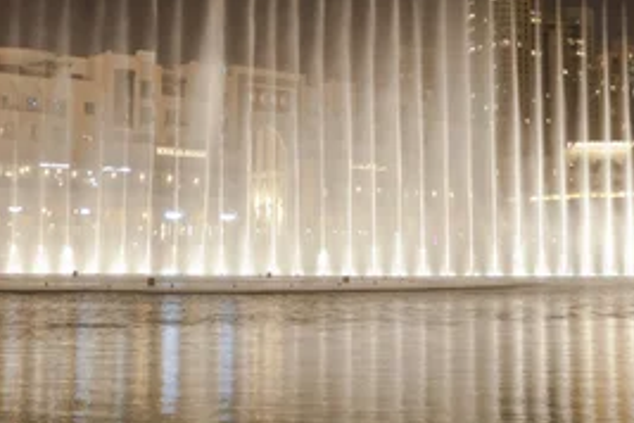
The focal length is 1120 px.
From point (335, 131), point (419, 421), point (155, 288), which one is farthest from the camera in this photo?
point (335, 131)

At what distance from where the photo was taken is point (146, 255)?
70.4 metres

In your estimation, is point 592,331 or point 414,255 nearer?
point 592,331

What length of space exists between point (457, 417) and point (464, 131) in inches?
2047

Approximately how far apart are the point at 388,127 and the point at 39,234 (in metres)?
29.2

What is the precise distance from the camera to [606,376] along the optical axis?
16.8 meters

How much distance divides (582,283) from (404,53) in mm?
16844

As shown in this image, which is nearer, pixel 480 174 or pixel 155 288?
pixel 155 288

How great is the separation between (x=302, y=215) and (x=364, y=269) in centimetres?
1486

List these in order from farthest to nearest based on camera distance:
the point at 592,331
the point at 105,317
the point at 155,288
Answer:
the point at 155,288 → the point at 105,317 → the point at 592,331

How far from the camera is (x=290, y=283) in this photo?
42.9 metres

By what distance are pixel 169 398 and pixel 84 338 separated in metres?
9.11

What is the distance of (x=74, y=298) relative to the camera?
37878mm

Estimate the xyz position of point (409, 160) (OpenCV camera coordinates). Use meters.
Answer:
(6.17, -3.40, 73.93)

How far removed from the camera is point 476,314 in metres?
29.7

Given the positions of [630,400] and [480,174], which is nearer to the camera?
[630,400]

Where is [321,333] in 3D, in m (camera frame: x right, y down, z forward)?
(0.11, 2.58, 24.06)

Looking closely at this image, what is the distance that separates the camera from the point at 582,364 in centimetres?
1822

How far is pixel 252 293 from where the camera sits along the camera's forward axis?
128 ft

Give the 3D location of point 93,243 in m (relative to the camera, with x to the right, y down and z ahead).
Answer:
(-15.44, 2.16, 78.55)

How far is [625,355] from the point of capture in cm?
1975

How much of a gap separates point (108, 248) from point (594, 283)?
3950 cm

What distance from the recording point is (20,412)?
13.6 meters
